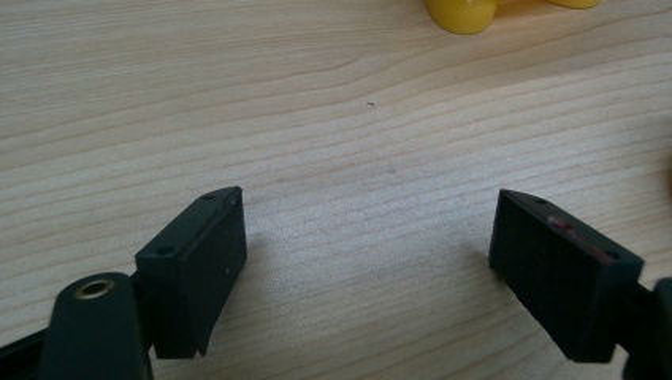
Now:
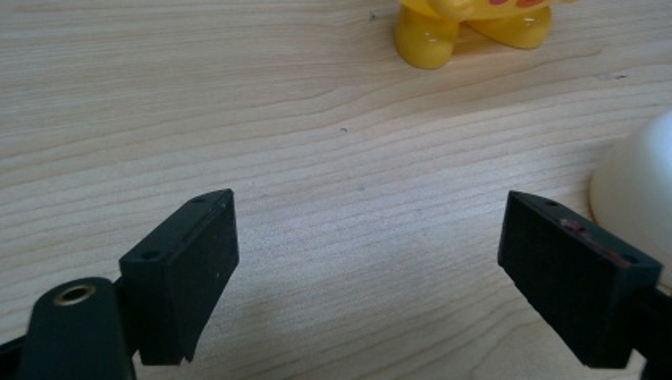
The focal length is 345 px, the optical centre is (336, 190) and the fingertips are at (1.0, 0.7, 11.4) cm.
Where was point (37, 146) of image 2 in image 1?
[30, 127]
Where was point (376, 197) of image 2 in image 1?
[410, 180]
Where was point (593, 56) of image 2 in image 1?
[664, 13]
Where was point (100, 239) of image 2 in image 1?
[96, 230]
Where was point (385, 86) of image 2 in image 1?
[418, 54]
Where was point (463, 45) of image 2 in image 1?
[507, 6]
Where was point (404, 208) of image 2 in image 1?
[444, 193]
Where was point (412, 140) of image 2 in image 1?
[451, 114]
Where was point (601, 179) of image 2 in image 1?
out of view
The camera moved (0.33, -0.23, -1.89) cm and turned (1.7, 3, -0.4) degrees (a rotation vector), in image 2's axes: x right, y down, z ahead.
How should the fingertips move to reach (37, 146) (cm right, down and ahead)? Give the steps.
Match in image 1: (30, 127)
Lens distortion: small
With the camera's turn undone = (30, 127) rotated by (-1.7, -3, 0.4) degrees = (-2, 132)
Disparity in x = -2 - 37 = -39 px
Pixels from centre = -2 - 336 = -338 px
Depth = (focal length * move right - pixels from centre * move ahead) / disparity = (345 * 0.33 - (-338) * (-1.89)) / (-39) = (113.85 - 638.82) / (-39) = -524.97 / (-39) = 13.5 cm
Right of the camera = (x - centre x) * depth / focal length = (37 - 336) * 13.5 / 345 = -11.7 cm
Down from the camera = (y - centre y) * depth / focal length = (146 - 190) * 13.5 / 345 = -1.7 cm
From the fingertips = (right, down, depth) - fingertips = (-11.7, -1.7, 13.5) - (1.0, 0.7, 11.4) = (-12.7, -2.4, 2.1) cm
Between the fingers? no
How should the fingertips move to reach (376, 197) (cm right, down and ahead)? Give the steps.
Match in image 1: (410, 180)
Lens distortion: small
With the camera's turn undone = (410, 180) rotated by (-1.7, -3, 0.4) degrees = (391, 191)
Disparity in x = 391 - 376 = 15 px
Pixels from centre = 391 - 336 = 55 px
Depth = (focal length * move right - pixels from centre * move ahead) / disparity = (345 * 0.33 - 55 * (-1.89)) / 15 = (113.85 - (-103.95)) / 15 = 217.8 / 15 = 14.5 cm
Right of the camera = (x - centre x) * depth / focal length = (376 - 336) * 14.5 / 345 = 1.7 cm
Down from the camera = (y - centre y) * depth / focal length = (197 - 190) * 14.5 / 345 = 0.3 cm
From the fingertips = (right, down, depth) - fingertips = (1.7, 0.3, 14.5) - (1.0, 0.7, 11.4) = (0.7, -0.4, 3.1) cm
Between the fingers? no
